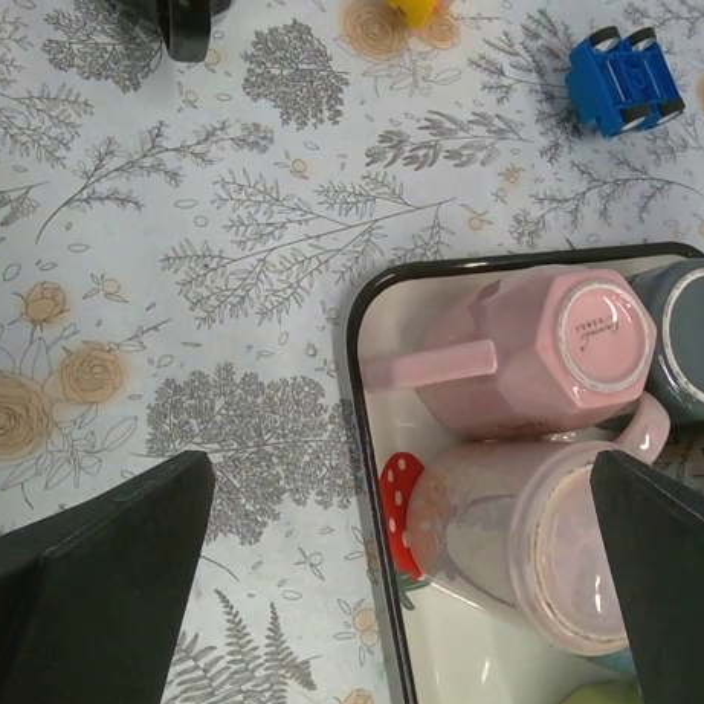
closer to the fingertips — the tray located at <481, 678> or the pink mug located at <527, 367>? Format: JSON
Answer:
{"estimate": "pink mug"}
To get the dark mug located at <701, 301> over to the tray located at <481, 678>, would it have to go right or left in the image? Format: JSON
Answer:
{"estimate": "left"}
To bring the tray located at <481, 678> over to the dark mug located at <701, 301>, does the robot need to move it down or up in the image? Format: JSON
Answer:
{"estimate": "up"}
